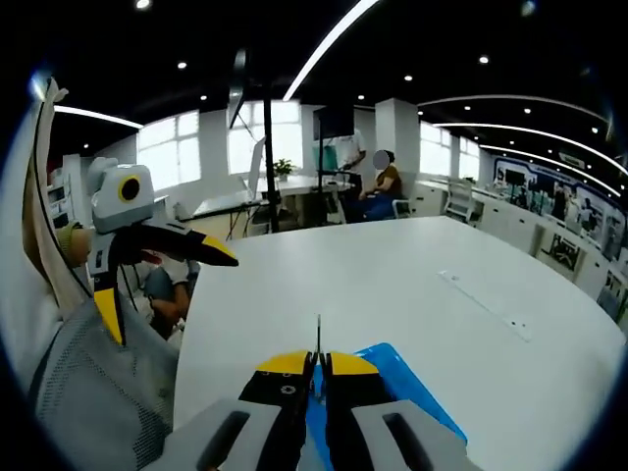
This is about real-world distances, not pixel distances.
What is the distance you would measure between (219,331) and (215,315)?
0.045 m

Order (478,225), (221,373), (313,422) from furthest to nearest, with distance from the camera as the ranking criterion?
(478,225), (221,373), (313,422)

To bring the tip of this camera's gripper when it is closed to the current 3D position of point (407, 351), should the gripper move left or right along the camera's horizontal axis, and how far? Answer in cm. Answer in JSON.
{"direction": "right", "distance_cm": 13.0}

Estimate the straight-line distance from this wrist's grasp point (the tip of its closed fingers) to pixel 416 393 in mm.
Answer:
137

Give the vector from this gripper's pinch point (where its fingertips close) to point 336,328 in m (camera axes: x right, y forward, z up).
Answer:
(0.027, 0.191, -0.063)

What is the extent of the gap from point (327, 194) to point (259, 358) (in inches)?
91.58

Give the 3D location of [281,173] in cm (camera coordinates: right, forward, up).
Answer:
(-52.4, 285.6, 113.8)

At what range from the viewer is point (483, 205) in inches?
76.68

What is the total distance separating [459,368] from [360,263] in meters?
0.350

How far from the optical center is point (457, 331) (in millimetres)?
279

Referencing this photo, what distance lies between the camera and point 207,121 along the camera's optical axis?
122.49 inches

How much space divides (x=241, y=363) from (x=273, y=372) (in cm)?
21.9

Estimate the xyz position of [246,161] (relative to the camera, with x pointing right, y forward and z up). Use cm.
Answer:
(-141.0, 372.2, 179.9)

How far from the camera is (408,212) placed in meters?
2.115

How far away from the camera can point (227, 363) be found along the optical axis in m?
0.243

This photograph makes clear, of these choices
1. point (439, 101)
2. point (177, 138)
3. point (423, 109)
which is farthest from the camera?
point (423, 109)

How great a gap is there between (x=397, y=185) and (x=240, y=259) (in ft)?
6.605

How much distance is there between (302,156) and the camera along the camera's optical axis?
13.263 ft

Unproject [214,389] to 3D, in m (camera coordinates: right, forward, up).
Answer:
(-0.133, 0.200, -0.180)

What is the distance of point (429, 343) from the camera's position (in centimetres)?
26.6

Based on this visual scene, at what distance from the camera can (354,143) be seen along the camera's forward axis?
2258 millimetres

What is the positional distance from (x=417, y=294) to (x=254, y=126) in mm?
4288

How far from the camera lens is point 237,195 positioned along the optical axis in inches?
34.83

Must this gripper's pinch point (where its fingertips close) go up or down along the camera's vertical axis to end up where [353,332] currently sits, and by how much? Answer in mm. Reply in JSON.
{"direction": "down", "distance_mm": 67}

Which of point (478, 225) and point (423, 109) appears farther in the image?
point (423, 109)

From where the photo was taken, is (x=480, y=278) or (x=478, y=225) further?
(x=478, y=225)

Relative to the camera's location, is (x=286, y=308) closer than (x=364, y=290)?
Yes
